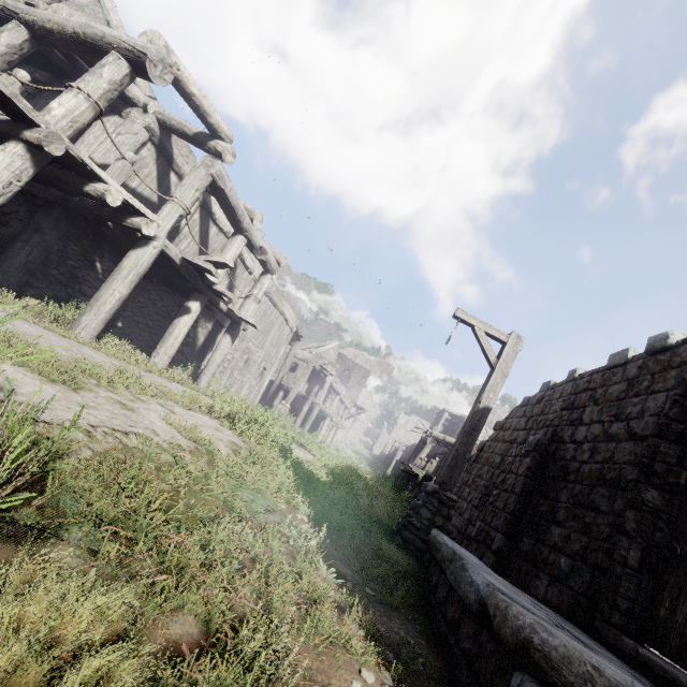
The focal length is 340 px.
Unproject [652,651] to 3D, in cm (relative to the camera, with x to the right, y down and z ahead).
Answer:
(374, 373, 417)

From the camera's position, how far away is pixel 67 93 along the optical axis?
5.01 meters

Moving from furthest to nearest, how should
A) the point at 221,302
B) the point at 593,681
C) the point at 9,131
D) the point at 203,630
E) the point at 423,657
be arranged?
the point at 221,302
the point at 9,131
the point at 423,657
the point at 593,681
the point at 203,630

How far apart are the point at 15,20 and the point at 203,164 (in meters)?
3.47

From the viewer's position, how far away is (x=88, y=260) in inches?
320

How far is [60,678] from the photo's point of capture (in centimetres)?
117

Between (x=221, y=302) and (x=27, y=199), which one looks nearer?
(x=27, y=199)

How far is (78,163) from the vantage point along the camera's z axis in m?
5.31

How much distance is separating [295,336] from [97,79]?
59.8ft

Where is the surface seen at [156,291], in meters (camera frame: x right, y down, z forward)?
(-5.73, -1.59, 10.52)

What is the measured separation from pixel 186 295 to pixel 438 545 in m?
10.5

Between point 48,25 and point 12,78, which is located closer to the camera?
point 12,78

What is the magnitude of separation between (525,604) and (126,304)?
10683 millimetres

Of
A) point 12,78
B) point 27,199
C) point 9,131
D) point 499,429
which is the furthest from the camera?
point 499,429

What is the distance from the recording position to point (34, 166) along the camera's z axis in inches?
190

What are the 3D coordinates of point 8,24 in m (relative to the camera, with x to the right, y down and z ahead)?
(-5.78, -5.50, 5.91)

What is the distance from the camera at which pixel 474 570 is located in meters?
3.24

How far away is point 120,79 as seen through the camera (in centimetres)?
545

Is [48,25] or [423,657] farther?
[48,25]

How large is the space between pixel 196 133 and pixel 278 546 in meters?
8.78

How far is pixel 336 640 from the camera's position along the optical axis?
83.7 inches

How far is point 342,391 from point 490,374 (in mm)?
24913

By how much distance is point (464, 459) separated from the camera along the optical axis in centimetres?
655
